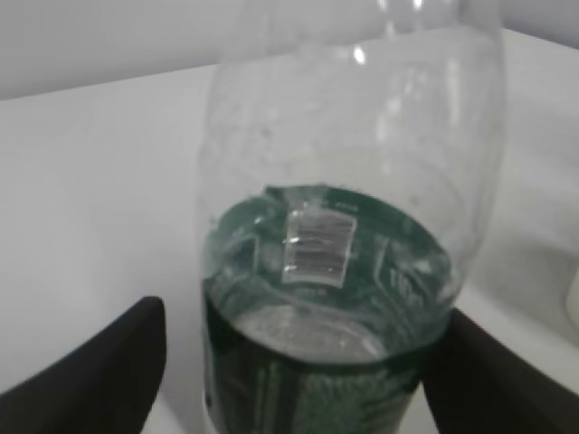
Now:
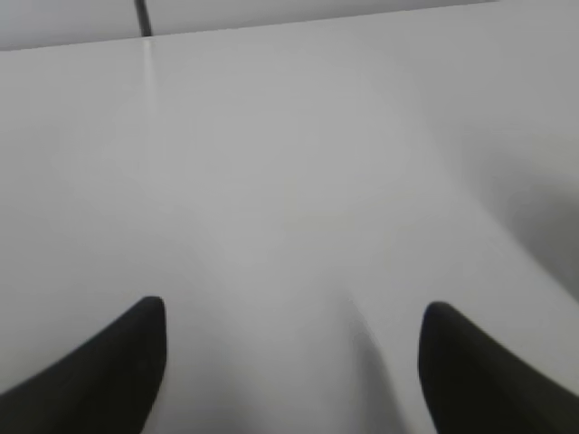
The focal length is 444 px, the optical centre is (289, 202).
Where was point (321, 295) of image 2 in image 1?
out of view
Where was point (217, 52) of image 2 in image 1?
out of view
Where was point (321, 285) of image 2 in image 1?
out of view
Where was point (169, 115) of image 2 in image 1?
out of view
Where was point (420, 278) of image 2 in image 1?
out of view
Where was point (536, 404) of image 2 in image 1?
on the gripper
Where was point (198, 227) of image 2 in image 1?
out of view
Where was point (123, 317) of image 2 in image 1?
on the gripper
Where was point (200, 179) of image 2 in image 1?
out of view
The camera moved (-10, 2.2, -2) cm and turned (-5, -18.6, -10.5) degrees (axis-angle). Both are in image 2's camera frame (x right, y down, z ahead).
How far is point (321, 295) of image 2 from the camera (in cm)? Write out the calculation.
In image 1: out of view, so can't triangulate
Estimated depth ≈ 17.3 cm
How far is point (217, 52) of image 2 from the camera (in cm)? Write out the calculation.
In image 1: out of view, so can't triangulate
Estimated depth ≈ 33.8 cm
